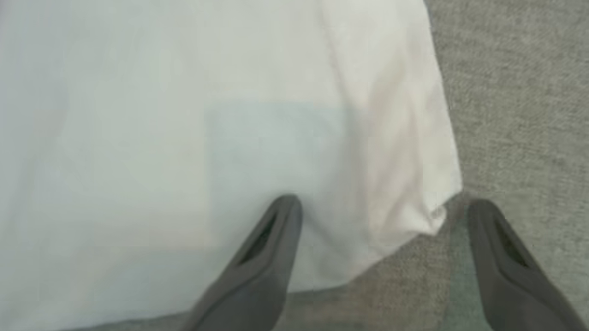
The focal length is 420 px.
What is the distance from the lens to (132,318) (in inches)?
3.93

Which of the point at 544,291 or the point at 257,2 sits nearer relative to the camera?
the point at 544,291

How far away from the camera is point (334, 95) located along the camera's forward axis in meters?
0.096

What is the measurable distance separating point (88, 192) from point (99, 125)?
0.015 m

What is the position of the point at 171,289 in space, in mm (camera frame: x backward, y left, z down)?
(-97, 26, 27)

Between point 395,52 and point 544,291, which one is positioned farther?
point 395,52

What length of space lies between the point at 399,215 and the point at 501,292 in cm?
2.8

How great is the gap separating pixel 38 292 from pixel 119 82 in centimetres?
4.9

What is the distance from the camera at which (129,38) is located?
3.83 inches

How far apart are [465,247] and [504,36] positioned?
5.3 centimetres

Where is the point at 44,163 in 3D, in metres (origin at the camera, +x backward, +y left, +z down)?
(-0.097, 0.052, 0.000)

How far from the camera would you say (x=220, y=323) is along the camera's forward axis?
0.069 meters

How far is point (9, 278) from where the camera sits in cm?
10.0

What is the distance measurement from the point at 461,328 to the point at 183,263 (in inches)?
2.70

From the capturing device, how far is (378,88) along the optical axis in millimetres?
95

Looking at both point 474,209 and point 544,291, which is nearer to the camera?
point 544,291

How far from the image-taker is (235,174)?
0.097m

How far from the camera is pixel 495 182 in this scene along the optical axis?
0.097m

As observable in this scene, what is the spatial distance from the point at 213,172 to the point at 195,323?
37 millimetres

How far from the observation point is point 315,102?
0.096 metres

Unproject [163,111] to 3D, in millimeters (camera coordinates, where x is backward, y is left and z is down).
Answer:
(-97, 28, -12)
